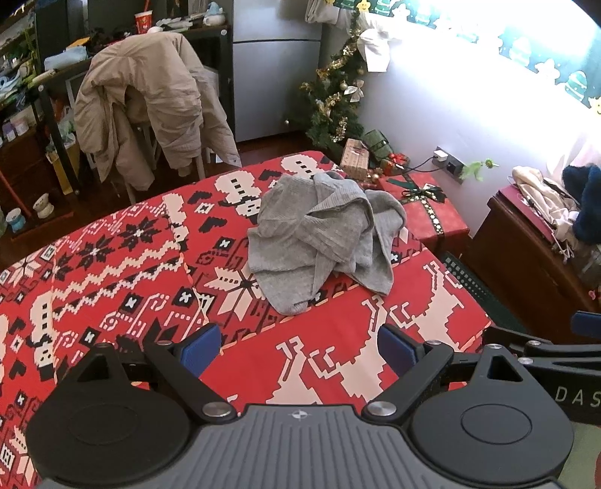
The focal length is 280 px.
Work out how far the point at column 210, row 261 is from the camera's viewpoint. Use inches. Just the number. 13.7
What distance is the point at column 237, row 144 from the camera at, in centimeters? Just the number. 147.0
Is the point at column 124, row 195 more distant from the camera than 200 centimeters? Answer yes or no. no
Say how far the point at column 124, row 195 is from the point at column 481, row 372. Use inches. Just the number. 58.4
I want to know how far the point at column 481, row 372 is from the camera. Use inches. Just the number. 2.7
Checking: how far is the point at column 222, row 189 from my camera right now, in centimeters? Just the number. 44.0
